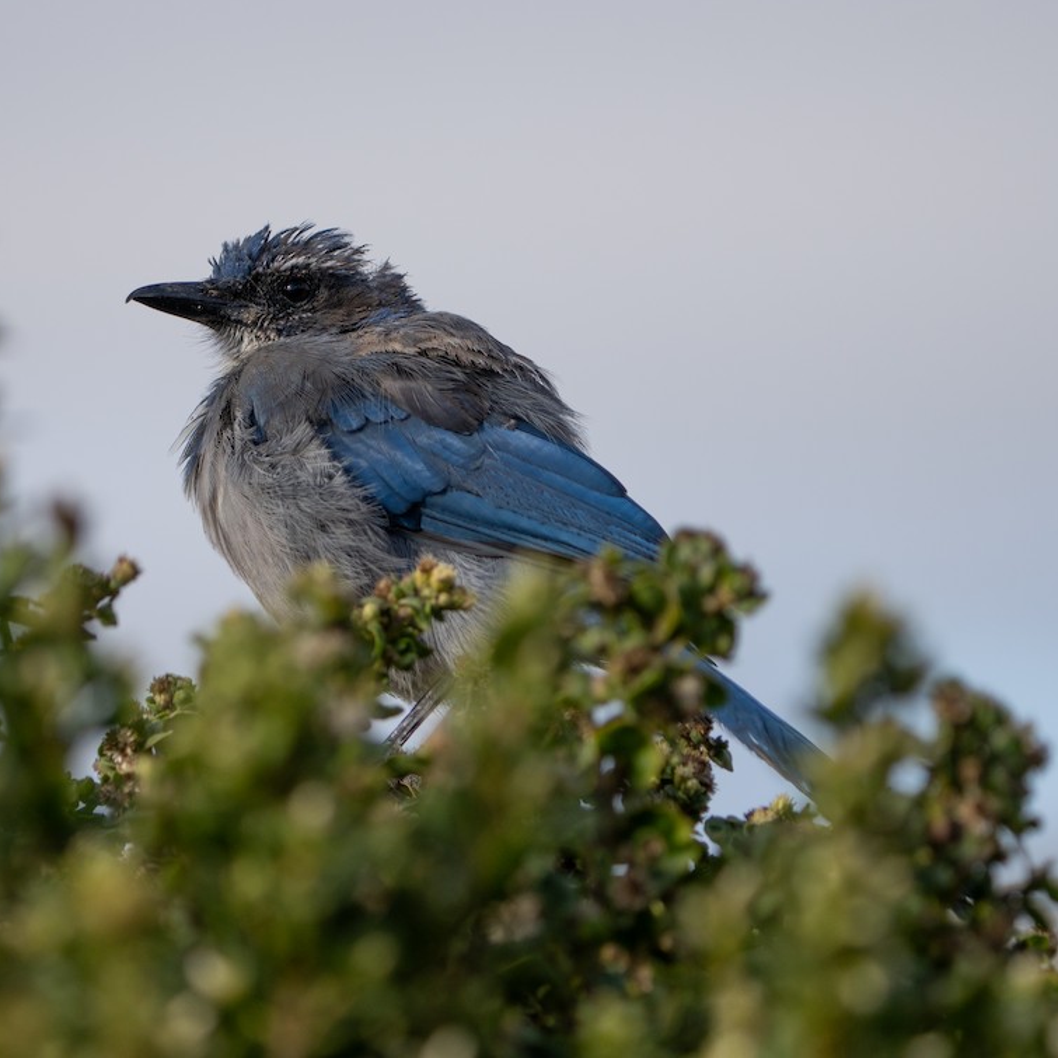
breadth of the bird at column 394, row 451: 9.3 cm
measured depth of the bird at column 394, row 451: 76.3 cm
